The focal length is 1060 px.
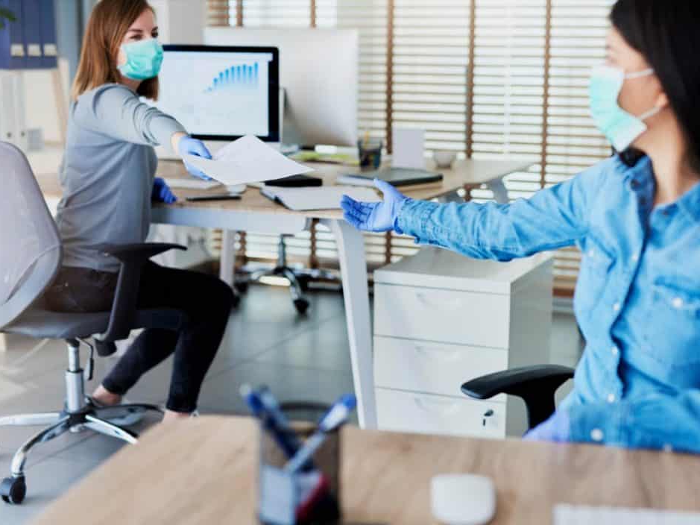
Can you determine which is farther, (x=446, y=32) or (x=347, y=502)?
(x=446, y=32)

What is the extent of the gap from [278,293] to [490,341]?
104 inches

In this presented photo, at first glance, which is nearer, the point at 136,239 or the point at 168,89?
the point at 136,239

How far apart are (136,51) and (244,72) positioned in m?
0.70

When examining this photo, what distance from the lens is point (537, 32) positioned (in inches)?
208

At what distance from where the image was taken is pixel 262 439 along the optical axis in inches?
39.3

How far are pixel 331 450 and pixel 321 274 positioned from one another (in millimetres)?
4519

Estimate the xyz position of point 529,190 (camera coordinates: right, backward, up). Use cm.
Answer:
(92, -539, 37)

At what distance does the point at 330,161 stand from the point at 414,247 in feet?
5.16

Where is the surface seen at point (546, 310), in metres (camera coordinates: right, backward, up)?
(0.65, -3.51, -0.16)

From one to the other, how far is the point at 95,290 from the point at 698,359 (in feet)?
6.12

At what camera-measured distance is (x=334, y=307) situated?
5.27 m

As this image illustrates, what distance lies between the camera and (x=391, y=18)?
216 inches

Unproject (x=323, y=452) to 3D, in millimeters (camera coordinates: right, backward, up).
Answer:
(-25, -1015, -182)

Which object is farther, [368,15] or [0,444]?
[368,15]

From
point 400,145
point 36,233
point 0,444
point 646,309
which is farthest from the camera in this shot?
point 400,145

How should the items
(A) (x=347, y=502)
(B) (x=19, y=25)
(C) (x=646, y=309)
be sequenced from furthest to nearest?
(B) (x=19, y=25)
(C) (x=646, y=309)
(A) (x=347, y=502)

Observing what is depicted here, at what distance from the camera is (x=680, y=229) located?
153cm

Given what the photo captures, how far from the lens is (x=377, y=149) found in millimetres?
3971

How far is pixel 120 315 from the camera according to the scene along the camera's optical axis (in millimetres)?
2869

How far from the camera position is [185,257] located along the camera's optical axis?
5615 mm

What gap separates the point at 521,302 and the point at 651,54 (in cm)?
169

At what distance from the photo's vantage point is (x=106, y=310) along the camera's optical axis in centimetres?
296
